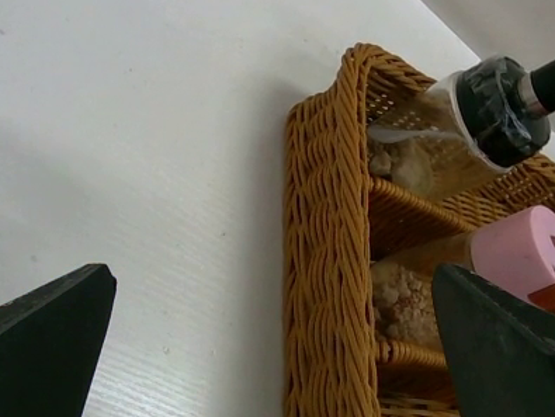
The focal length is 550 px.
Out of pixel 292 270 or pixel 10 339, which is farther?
pixel 292 270

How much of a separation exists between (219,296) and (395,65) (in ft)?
0.591

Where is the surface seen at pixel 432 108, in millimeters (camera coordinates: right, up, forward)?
(88, 56, 309)

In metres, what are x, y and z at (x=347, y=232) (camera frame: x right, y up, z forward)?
(0.032, -0.011, 0.252)

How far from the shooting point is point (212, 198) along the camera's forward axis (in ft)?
0.953

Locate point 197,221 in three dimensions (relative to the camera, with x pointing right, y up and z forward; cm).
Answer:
(-4.0, -0.6, 27.8)

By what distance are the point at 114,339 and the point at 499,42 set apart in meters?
0.541

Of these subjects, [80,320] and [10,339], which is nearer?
[10,339]

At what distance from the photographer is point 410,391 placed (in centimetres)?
29.6

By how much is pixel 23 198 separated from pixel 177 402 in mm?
108

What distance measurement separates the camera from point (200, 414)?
0.782 feet

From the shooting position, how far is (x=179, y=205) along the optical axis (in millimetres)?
275

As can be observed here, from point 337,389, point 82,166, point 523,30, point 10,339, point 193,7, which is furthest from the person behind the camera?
point 523,30

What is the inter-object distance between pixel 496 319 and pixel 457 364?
0.100 ft

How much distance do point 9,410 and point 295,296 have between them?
7.59 inches

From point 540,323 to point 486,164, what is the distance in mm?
216

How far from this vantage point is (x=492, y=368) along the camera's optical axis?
0.105m

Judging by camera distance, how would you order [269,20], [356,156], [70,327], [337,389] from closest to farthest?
[70,327], [337,389], [356,156], [269,20]

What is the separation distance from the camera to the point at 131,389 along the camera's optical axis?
0.225 m

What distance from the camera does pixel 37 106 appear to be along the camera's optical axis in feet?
0.822

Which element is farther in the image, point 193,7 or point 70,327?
point 193,7

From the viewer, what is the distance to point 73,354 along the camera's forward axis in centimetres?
12.6

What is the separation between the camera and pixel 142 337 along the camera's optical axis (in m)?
0.237
